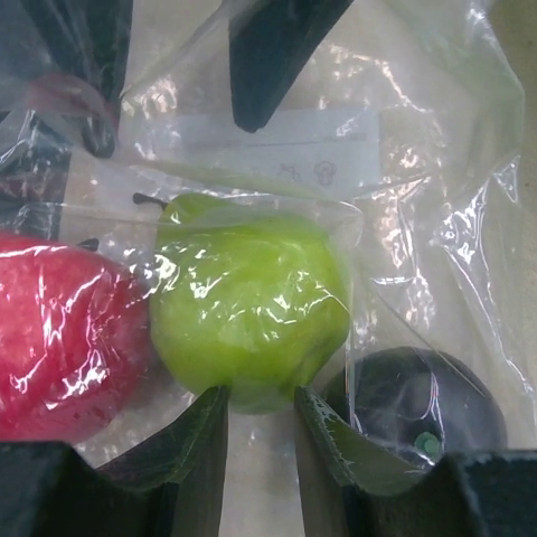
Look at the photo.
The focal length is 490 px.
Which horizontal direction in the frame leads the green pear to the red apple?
Left
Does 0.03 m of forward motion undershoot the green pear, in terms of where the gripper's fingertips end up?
No
